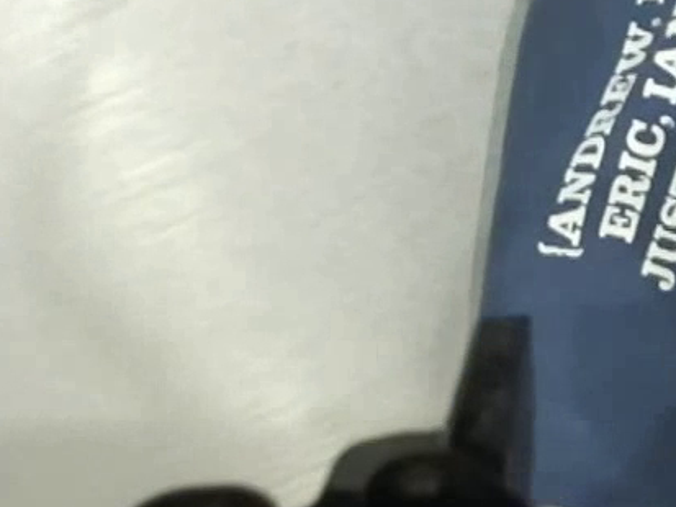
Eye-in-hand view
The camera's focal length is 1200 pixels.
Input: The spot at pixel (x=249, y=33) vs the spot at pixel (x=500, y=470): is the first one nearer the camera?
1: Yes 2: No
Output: 2
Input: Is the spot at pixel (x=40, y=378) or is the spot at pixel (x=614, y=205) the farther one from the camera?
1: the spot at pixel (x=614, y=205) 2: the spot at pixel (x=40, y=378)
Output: 2
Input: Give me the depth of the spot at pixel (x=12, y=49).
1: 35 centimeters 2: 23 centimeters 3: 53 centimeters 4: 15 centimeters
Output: 1
